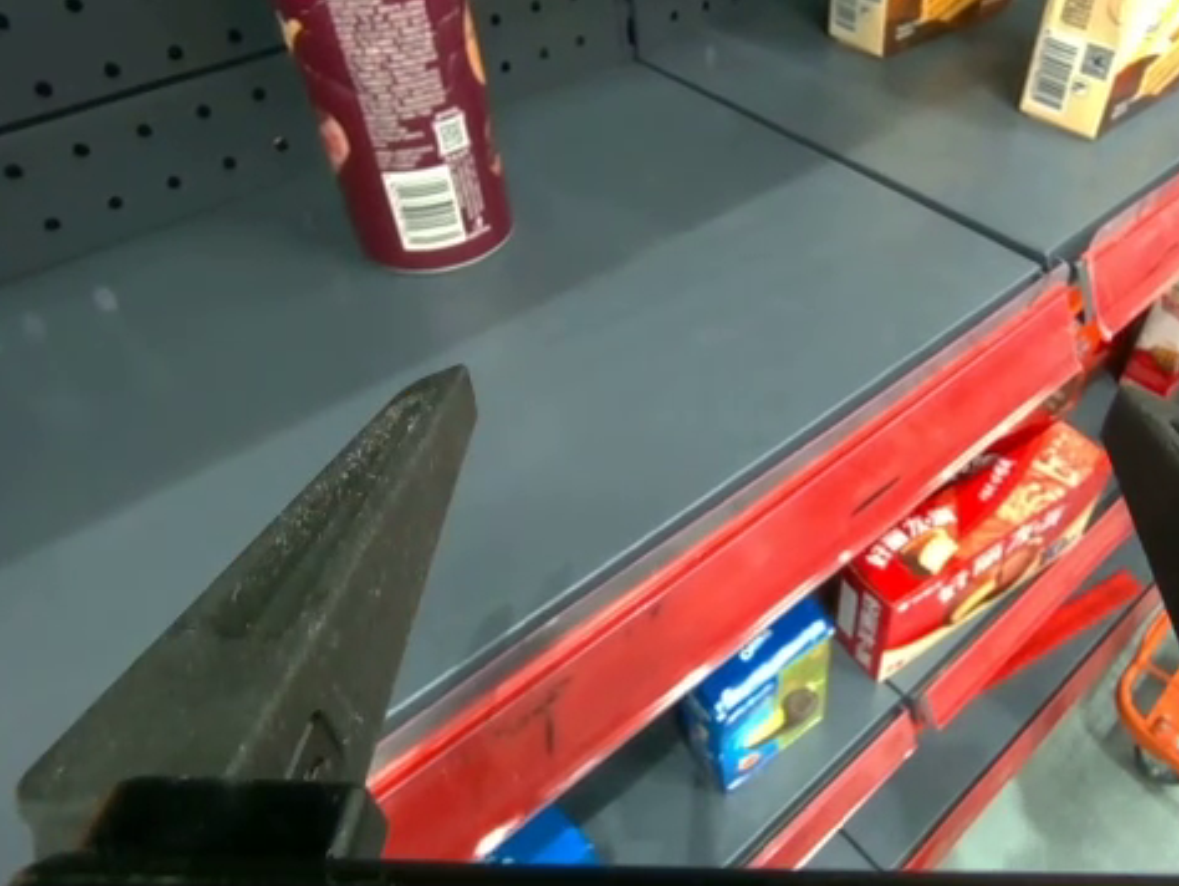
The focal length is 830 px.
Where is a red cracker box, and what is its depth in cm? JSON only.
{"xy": [1026, 491], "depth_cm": 65.8}
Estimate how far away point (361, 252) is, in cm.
35.8
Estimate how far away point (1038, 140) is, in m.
0.410
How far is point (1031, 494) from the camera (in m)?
0.657
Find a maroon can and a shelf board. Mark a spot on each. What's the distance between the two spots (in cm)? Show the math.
Maroon can: at (384, 46), depth ~ 27.5 cm
Shelf board: at (172, 369), depth ~ 30.9 cm
Gap in the image plane ~ 13.9 cm
Depth gap = 30.9 - 27.5 = 3.4 cm
Total distance = sqrt(gap in the image plane**2 + depth gap**2) = sqrt(13.9**2 + 3.4**2) = 14.3 cm
